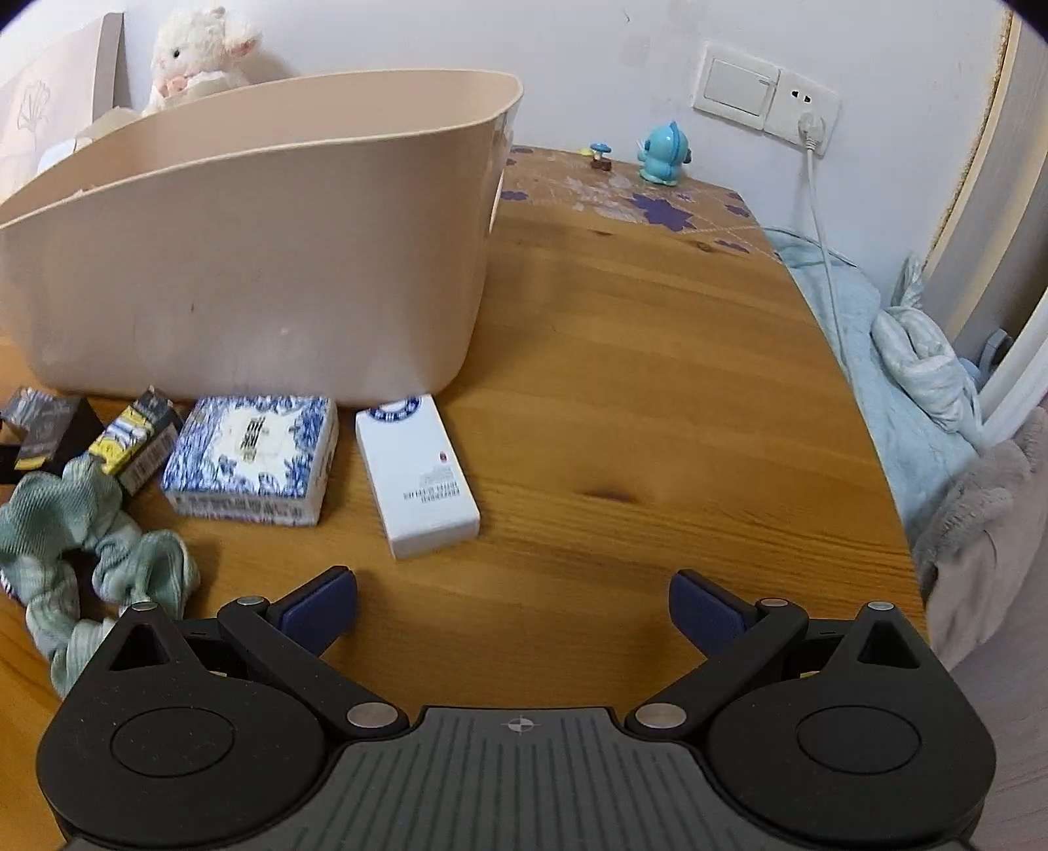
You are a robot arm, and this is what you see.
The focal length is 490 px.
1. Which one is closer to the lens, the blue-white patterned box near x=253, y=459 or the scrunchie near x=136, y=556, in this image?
scrunchie
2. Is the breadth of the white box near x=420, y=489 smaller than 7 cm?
yes
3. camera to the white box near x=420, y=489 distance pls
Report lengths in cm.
16.2
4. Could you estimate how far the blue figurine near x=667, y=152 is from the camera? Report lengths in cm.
40.5
